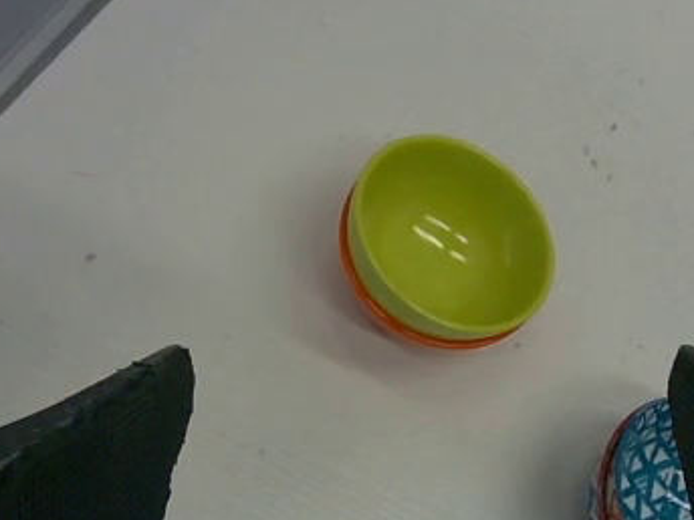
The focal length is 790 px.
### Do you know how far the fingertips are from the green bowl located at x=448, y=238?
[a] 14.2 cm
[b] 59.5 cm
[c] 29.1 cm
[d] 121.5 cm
c

